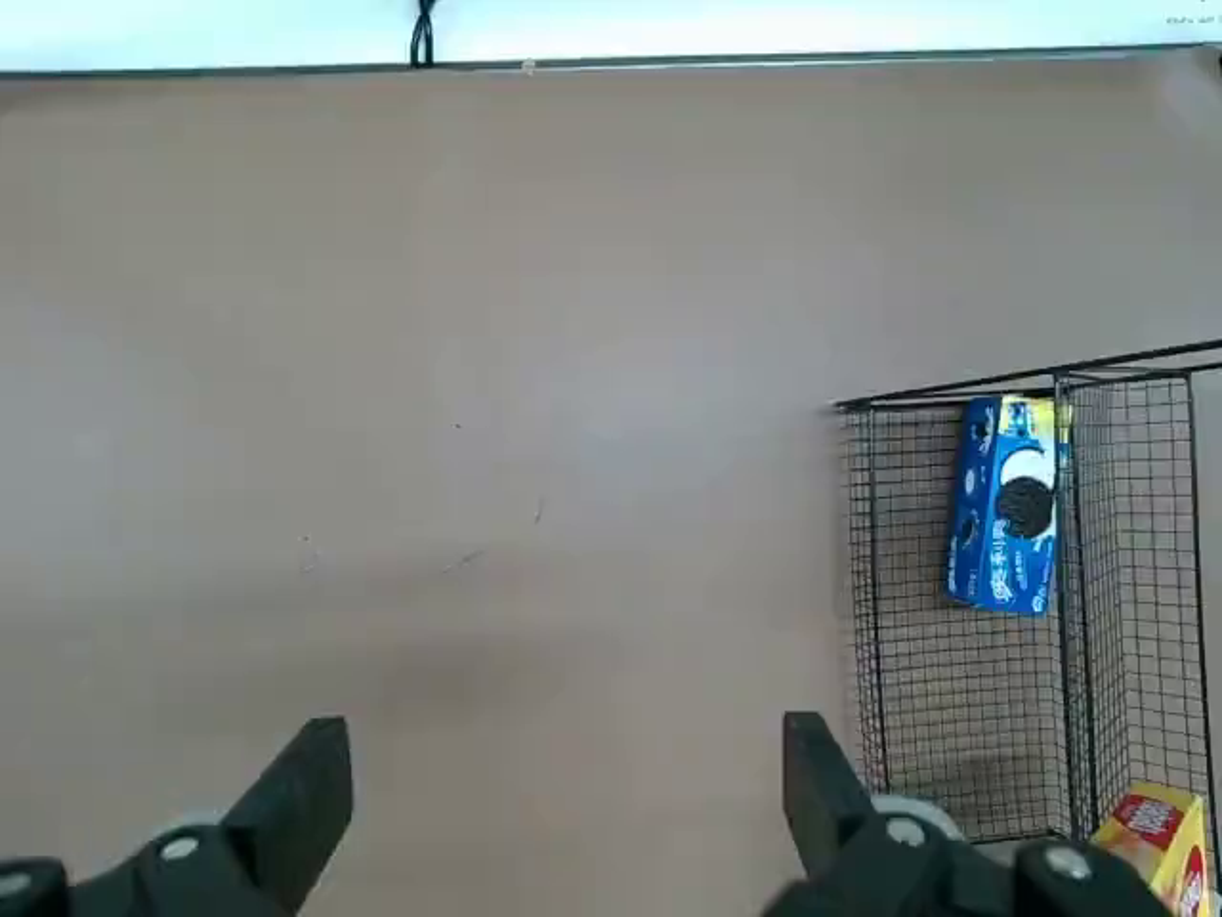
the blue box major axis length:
17.2 centimetres
